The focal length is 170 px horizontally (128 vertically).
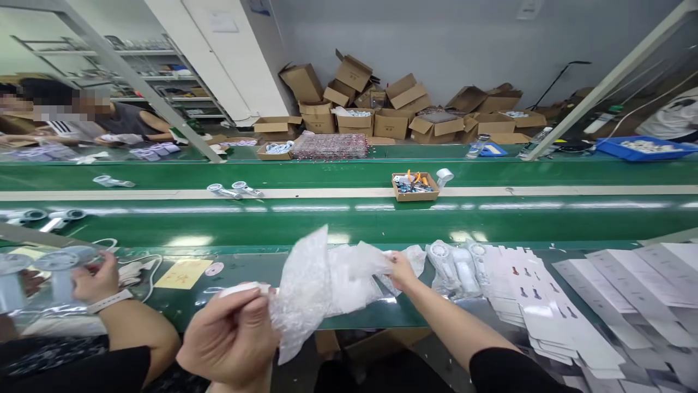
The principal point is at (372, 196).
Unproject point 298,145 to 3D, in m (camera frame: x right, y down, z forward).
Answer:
(-0.476, -0.435, 1.100)

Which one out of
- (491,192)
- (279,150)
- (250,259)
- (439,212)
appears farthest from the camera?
(279,150)

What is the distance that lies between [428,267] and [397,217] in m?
0.279

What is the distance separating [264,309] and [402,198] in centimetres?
66.8

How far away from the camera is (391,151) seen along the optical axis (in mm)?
1175

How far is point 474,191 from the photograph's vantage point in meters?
0.922

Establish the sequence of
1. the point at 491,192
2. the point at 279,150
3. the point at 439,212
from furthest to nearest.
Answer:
the point at 279,150
the point at 491,192
the point at 439,212

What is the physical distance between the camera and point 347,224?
28.80 inches

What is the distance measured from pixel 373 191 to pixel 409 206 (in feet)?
0.691

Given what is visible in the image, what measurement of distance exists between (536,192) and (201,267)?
5.065 ft

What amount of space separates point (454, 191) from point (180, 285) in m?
1.183

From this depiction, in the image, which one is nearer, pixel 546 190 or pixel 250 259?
pixel 250 259

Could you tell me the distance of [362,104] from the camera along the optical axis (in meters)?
3.077

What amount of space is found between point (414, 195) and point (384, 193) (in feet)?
0.492

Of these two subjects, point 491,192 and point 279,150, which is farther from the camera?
point 279,150

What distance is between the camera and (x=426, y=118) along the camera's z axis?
2695 millimetres

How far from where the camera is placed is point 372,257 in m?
0.534

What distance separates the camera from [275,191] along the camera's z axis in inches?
33.21

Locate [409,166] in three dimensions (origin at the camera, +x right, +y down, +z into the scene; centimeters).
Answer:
(25.3, -26.7, 116.7)

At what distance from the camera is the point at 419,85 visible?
2.821 meters

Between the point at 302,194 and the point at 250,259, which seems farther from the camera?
the point at 302,194

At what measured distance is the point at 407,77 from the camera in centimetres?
272.5

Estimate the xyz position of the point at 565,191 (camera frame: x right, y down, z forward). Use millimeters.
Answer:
(1056, -31, 934)
